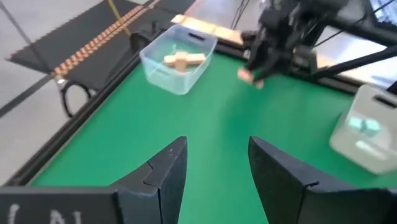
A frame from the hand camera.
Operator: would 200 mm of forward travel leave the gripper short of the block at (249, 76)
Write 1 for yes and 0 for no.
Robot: 1
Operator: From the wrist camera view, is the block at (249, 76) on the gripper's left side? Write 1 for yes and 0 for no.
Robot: 0
